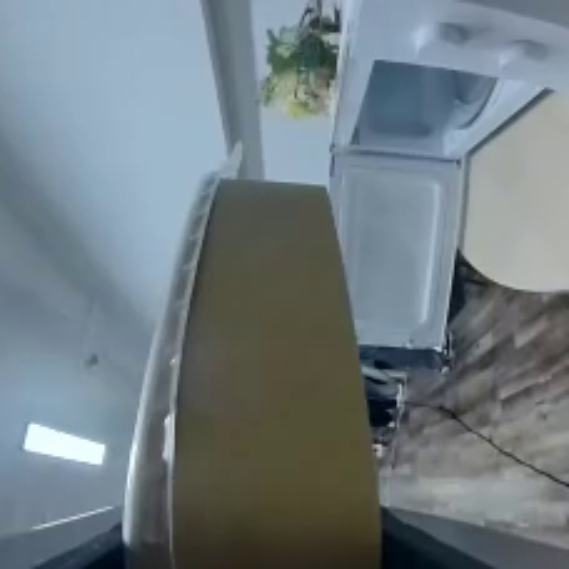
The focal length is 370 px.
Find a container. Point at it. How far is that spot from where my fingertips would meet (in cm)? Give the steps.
Where the fingertips would meet: at (242, 498), depth ≈ 10.7 cm
Container: at (248, 408), depth ≈ 8.6 cm
Ahead = object depth − fingertip depth = 8.6 − 10.7 = -2.1 cm
Right of the fingertips ≈ 0.3 cm
Down from the fingertips ≈ -3.3 cm
Distance = √(ahead² + right² + down²) = √((-2.1)² + 0.3² + (-3.3)²) = 3.9 cm
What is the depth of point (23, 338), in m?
2.638
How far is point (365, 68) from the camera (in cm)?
36.3
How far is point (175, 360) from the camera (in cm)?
9.2
